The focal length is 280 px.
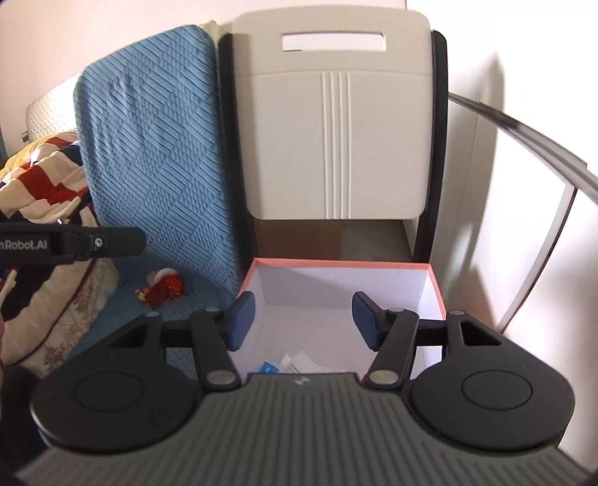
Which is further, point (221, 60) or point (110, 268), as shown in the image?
point (110, 268)

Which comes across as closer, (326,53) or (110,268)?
(326,53)

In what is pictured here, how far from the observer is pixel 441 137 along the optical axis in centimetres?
36.7

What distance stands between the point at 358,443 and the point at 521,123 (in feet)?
1.593

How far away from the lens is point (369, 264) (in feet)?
1.479

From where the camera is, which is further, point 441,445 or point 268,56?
point 268,56

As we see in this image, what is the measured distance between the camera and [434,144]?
0.378m

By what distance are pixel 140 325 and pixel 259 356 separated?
403 mm

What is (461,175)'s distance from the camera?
574 mm

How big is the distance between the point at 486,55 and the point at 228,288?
716 millimetres

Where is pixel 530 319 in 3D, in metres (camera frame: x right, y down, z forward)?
(0.308, 0.120, 0.267)

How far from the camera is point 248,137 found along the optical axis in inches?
15.76

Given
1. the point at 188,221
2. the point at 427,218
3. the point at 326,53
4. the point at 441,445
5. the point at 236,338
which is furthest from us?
the point at 188,221

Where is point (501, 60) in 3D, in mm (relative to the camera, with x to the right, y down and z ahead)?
(352, -306, 327)

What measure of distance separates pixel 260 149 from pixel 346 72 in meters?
0.174

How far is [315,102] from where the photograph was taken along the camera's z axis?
0.369m

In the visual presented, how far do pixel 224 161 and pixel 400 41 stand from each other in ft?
1.078

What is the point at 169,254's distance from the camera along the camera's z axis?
540 mm

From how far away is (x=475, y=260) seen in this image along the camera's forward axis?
479 mm

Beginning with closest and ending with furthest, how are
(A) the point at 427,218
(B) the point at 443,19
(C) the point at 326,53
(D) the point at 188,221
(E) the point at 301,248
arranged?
(C) the point at 326,53
(A) the point at 427,218
(D) the point at 188,221
(B) the point at 443,19
(E) the point at 301,248

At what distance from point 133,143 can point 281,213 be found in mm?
310

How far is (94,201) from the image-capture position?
1.602ft

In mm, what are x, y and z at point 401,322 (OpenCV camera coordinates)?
(32, 30, 83)
